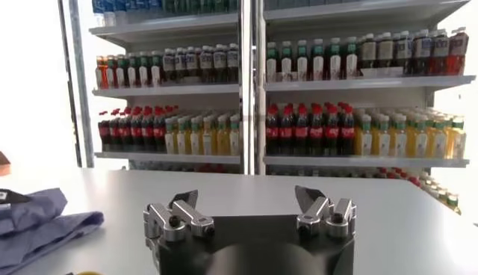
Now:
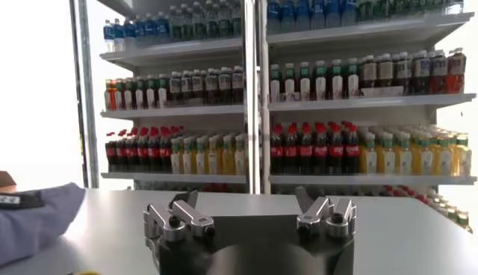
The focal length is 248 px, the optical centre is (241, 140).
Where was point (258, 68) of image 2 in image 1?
[254, 46]
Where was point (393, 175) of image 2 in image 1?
[388, 158]
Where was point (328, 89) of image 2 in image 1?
[325, 69]
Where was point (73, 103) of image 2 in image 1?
[64, 81]
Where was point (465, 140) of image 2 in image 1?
[461, 123]
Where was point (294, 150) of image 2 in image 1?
[289, 131]
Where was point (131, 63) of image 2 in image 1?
[122, 39]
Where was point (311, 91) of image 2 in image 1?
[308, 71]
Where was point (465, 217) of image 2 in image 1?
[455, 198]
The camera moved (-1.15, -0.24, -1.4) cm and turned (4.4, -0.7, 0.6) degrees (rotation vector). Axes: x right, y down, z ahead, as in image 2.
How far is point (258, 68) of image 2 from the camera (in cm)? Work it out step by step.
In image 1: (254, 46)
Lens distortion: small
Without the rotation = (254, 46) rotated by (-4.4, 0.7, -0.6) degrees = (256, 67)
Parallax in x = 256 - 258 = -2 px, too small to triangulate
Depth by eye ≈ 119.2 cm
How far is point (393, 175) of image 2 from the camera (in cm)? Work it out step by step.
In image 1: (388, 158)
Lens distortion: small
Without the rotation = (388, 158) rotated by (-4.4, 0.7, -0.6) degrees = (394, 176)
Parallax in x = 394 - 393 = 1 px, too small to triangulate
Depth by eye ≈ 109.2 cm
